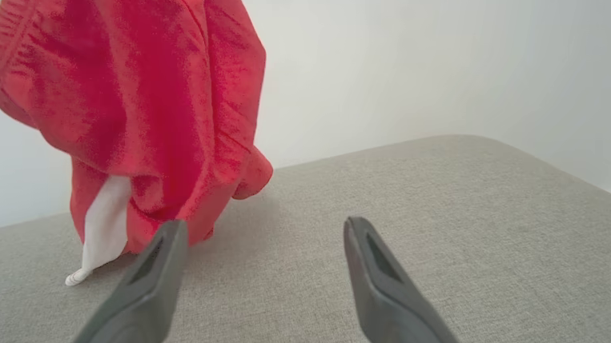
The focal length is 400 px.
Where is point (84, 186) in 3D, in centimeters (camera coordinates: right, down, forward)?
(-13.9, 1.0, 23.6)

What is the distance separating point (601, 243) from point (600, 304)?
2.59 inches

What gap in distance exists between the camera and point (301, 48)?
0.559 meters

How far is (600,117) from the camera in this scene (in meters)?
0.707

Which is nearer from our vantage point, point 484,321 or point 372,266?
point 372,266

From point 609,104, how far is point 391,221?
606 millimetres

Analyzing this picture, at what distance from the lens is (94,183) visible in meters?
0.236

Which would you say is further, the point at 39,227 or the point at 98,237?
the point at 39,227

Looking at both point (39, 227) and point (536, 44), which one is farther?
point (536, 44)

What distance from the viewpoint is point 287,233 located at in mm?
321

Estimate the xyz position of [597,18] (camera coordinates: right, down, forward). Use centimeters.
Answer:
(44.5, -23.3, 62.7)

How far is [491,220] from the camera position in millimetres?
311

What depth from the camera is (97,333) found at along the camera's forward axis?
69 millimetres

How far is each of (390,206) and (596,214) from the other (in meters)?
0.153

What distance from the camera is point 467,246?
0.935 ft

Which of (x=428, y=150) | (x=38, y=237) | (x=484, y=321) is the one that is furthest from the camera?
(x=428, y=150)

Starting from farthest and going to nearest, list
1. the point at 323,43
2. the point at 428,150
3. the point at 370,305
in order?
1. the point at 323,43
2. the point at 428,150
3. the point at 370,305

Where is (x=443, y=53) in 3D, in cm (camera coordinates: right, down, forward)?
(20.2, -17.4, 60.4)

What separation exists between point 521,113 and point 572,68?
100 mm

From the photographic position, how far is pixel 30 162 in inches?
21.10

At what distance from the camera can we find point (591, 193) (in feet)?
1.101

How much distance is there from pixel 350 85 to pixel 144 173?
419 mm

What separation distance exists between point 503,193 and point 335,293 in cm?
18.6
